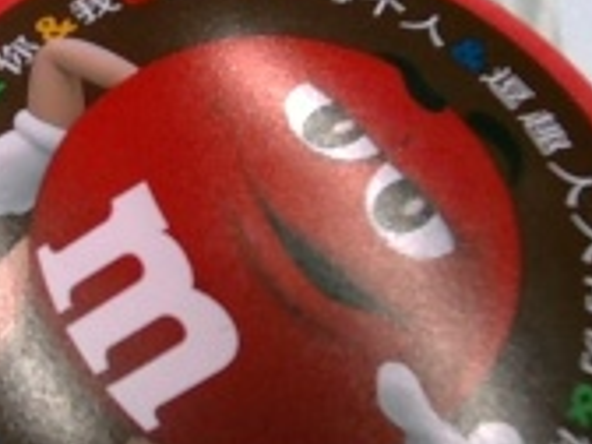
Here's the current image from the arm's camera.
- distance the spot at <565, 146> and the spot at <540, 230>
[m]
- 0.009 metres
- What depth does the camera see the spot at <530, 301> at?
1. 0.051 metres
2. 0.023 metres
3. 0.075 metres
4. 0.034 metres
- 3
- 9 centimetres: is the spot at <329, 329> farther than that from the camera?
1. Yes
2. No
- 2
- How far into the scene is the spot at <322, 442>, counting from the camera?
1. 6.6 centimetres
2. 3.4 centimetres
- 1
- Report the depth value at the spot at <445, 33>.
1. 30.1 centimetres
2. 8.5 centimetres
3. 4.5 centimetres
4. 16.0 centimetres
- 2
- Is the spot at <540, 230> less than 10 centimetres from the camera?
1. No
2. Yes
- 2
